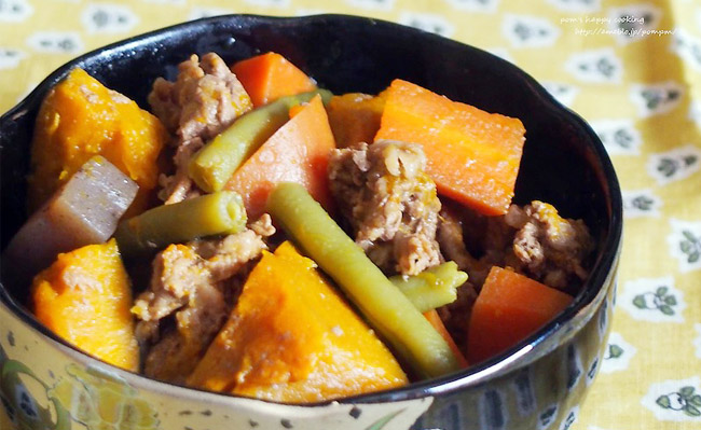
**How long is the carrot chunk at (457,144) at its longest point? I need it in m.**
About 0.034 m.

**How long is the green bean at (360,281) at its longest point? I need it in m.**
About 0.048 m.

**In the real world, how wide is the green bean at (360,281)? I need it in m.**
About 0.008 m.

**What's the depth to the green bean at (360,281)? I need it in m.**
About 0.251 m.

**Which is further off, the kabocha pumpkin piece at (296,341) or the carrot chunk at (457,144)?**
The carrot chunk.

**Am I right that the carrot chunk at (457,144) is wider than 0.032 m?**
No.

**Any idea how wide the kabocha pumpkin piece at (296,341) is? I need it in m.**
About 0.031 m.

